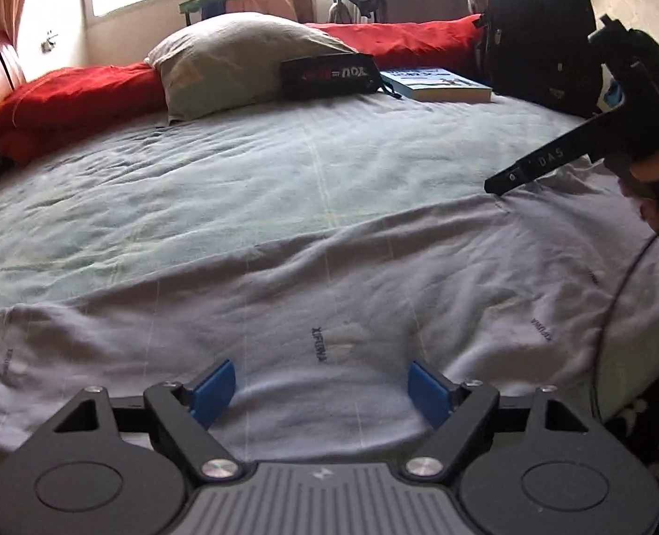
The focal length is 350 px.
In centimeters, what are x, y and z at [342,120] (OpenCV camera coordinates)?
(1.9, -21.9, 48.7)

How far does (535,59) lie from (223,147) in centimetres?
77.6

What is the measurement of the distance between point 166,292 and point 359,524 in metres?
0.18

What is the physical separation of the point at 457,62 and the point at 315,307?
949 mm

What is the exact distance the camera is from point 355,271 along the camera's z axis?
20.0cm

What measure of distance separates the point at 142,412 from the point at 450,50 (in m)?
1.05

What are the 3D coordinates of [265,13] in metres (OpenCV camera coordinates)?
(-0.322, -1.340, 1.455)

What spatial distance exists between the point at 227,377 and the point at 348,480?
0.09 metres

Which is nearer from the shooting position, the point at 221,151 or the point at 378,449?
the point at 378,449

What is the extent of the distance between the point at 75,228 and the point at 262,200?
19.3cm

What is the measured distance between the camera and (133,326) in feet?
0.57

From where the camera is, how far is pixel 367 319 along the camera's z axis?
0.571ft

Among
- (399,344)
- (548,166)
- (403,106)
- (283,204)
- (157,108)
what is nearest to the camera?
(399,344)

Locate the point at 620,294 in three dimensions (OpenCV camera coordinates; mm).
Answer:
(204, 16, 181)

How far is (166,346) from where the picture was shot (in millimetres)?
165

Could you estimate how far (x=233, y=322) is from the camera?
0.17 m

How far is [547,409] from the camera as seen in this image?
7.9cm

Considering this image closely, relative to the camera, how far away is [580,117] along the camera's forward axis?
0.64 m

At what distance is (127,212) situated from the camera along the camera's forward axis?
0.957ft

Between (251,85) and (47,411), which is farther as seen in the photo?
(251,85)

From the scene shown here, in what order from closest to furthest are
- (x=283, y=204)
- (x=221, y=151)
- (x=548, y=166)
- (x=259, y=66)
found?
(x=548, y=166) < (x=283, y=204) < (x=221, y=151) < (x=259, y=66)

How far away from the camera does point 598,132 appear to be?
6.76 inches

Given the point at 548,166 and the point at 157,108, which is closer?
the point at 548,166
